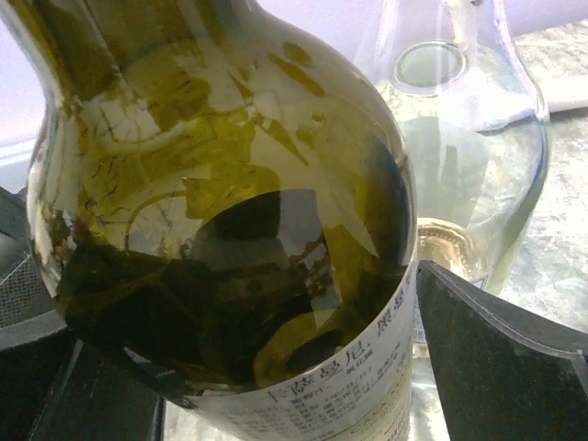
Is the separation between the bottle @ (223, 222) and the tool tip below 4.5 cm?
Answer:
No.
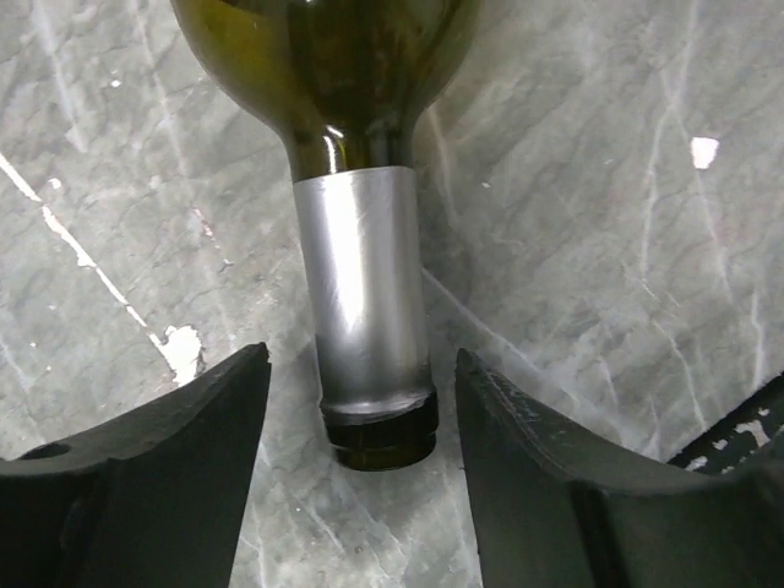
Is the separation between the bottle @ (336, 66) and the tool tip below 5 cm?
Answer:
No.
